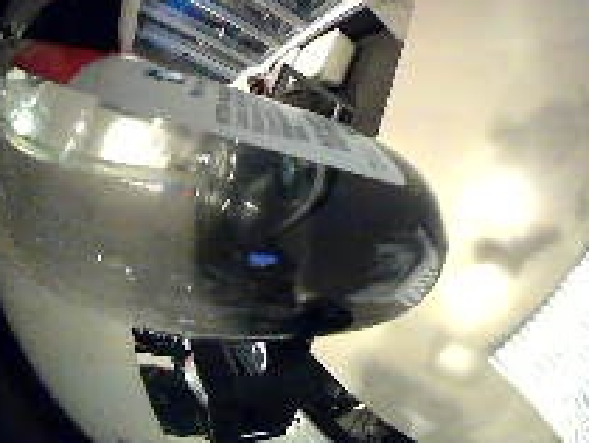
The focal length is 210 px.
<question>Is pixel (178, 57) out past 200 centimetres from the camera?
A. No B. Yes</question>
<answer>B</answer>
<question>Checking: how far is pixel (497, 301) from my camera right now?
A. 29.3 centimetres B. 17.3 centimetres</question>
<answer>B</answer>
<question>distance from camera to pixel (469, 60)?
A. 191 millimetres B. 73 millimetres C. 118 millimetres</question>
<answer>A</answer>
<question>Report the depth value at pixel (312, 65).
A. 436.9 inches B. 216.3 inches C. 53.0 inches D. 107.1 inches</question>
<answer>C</answer>
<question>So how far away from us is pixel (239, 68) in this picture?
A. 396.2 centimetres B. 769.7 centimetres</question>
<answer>A</answer>
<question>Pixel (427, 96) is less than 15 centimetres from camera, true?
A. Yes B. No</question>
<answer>B</answer>
